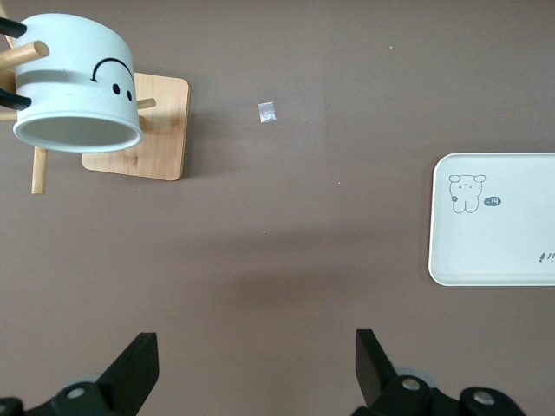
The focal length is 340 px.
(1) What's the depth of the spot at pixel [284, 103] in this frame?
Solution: 53.5 cm
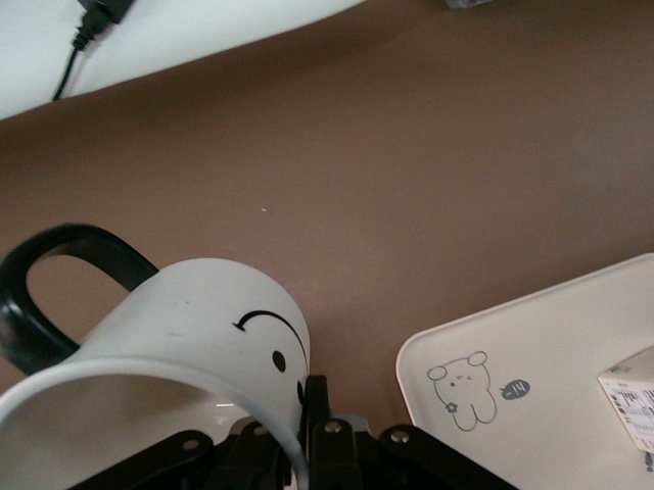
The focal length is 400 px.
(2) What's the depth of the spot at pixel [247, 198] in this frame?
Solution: 40.8 cm
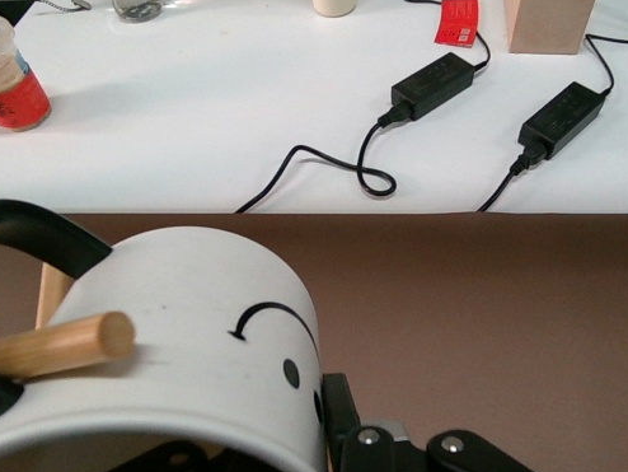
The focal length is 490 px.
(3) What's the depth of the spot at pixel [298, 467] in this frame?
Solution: 12.0 cm
